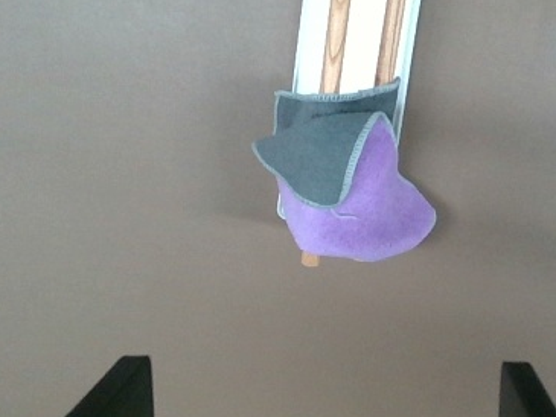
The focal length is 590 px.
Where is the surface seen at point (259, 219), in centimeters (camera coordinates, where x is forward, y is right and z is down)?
(58.7, -1.6, 1.1)

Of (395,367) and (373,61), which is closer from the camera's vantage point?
(373,61)

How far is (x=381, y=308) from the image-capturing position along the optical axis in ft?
1.950

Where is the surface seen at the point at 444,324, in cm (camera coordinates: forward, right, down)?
(59.1, 16.9, 11.9)

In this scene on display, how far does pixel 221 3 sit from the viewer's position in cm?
54.1

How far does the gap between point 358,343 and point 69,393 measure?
11.92 inches

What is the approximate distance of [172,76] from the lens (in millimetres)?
563

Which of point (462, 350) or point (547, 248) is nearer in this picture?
point (547, 248)

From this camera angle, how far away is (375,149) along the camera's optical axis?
0.441m

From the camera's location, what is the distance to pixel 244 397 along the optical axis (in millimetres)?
635

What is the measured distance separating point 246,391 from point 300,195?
281mm

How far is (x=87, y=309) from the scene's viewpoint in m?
0.630

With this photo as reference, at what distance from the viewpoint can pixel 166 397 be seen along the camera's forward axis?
0.645 m

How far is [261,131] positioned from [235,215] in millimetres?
86

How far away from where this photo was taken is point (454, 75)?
530mm

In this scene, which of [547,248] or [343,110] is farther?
[547,248]

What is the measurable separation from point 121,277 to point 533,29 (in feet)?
1.528

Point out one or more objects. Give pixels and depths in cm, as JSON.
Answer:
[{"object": "towel", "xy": [361, 213], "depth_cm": 45.3}, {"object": "rack", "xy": [316, 20], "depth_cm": 53.2}]
